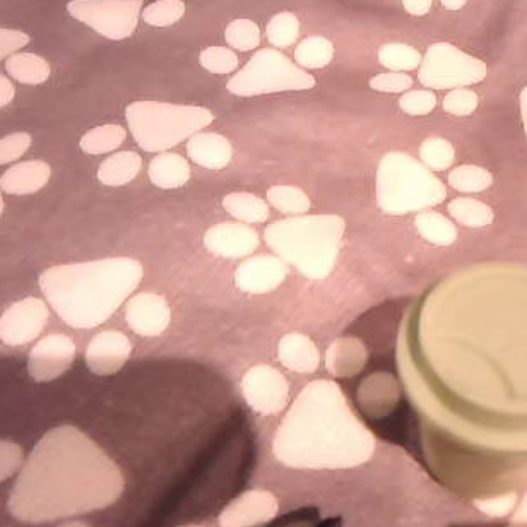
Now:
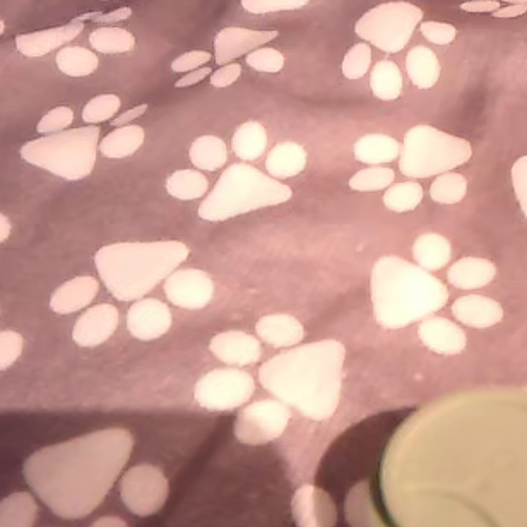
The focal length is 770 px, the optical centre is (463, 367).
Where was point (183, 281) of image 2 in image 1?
[205, 143]
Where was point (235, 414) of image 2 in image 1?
[238, 264]
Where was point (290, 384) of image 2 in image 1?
[291, 245]
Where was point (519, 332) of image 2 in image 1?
[505, 235]
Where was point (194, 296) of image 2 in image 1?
[213, 158]
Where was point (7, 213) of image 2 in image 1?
[49, 58]
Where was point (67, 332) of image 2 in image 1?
[92, 171]
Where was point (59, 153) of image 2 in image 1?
[103, 13]
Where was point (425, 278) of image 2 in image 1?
[427, 175]
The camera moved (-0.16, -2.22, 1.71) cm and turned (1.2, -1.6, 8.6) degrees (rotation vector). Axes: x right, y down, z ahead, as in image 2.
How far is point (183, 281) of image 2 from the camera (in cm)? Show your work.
Same point in image 1: (205, 143)
Lens distortion: small
With the camera's turn undone = (205, 143) rotated by (-1.2, 1.6, -8.6) degrees = (201, 201)
Parallax in y = 201 - 281 = -80 px
Pixels from centre = 201 - 367 = -166 px
Depth = (focal length · move down - pixels from centre · move ahead) / parallax = (770 · (-2.22) - (-166) · 1.71) / (-80) = (-1709.4 - (-283.86)) / (-80) = -1425.54 / (-80) = 17.8 cm
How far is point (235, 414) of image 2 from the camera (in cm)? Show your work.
Same point in image 1: (238, 264)
Lens distortion: small
With the camera's turn undone = (238, 264) rotated by (-1.2, 1.6, -8.6) degrees = (250, 314)
Parallax in y = 314 - 414 = -100 px
Pixels from centre = 314 - 367 = -53 px
Depth = (focal length · move down - pixels from centre · move ahead) / parallax = (770 · (-2.22) - (-53) · 1.71) / (-100) = (-1709.4 - (-90.63)) / (-100) = -1618.77 / (-100) = 16.2 cm
